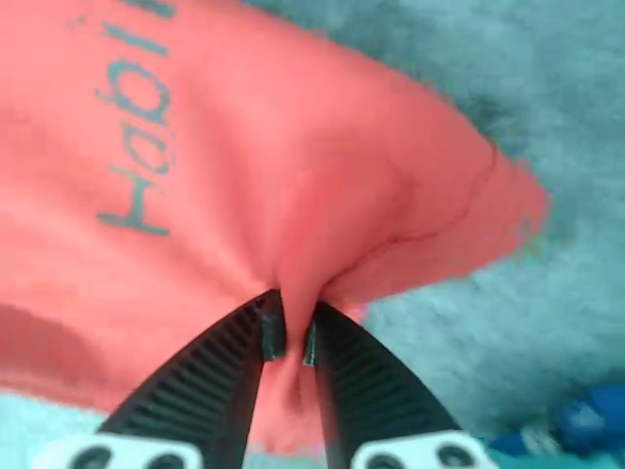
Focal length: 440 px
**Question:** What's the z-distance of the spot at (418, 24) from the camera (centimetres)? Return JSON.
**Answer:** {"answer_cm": 8.5}

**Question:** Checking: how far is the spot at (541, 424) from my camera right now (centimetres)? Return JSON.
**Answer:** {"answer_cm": 15.5}

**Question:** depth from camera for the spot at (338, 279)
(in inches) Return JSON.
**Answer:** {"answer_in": 4.9}

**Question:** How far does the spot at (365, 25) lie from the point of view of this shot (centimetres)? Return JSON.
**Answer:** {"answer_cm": 8.7}

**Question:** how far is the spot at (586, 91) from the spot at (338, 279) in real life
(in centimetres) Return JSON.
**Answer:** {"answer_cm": 7.3}

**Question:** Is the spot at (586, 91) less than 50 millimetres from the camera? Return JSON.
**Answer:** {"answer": false}

